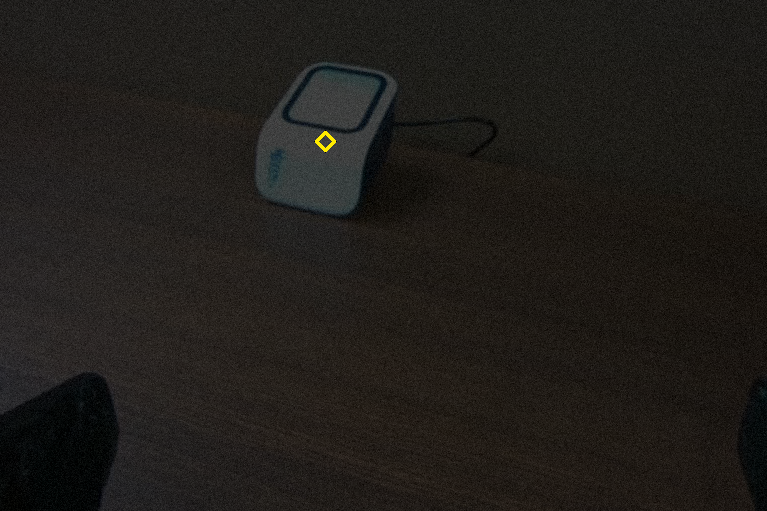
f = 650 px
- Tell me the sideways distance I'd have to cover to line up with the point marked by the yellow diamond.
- left by 83 millimetres
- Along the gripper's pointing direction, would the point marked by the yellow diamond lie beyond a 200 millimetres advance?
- yes
